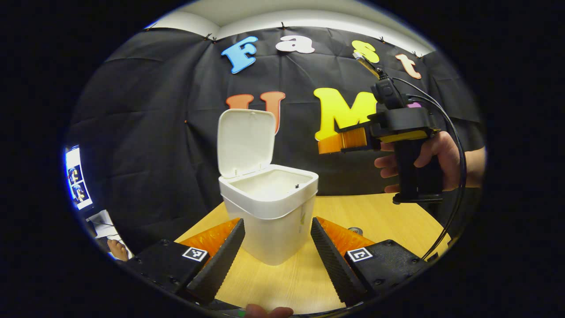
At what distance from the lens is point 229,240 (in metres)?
0.094

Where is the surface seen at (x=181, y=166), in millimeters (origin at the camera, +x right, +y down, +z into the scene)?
(-568, 17, 655)

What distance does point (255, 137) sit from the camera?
1.201 feet

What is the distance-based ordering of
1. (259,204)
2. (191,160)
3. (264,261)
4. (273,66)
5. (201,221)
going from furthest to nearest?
(191,160), (273,66), (201,221), (264,261), (259,204)

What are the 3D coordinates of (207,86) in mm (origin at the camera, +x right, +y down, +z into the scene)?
(-431, -504, 617)

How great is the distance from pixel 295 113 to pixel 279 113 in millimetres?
74

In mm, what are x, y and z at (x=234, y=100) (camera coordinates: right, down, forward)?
(-250, -376, 642)

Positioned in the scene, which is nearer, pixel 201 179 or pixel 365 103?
pixel 365 103

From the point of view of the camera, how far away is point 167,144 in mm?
569

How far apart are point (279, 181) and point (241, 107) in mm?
488

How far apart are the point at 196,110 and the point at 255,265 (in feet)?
2.789

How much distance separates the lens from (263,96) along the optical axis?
0.628 metres

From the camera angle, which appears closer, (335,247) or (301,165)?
(335,247)

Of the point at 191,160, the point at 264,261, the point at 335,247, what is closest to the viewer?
the point at 335,247

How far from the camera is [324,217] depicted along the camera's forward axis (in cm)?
55.1

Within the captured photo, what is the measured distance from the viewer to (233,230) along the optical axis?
0.112 m

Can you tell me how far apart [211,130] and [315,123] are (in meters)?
0.530

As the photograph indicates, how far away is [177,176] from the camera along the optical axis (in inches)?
25.06

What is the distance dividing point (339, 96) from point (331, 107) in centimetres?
7.6

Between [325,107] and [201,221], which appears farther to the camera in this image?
[325,107]

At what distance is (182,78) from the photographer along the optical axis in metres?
0.519

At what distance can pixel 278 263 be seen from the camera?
0.983 feet

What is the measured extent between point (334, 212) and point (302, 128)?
46.6 centimetres
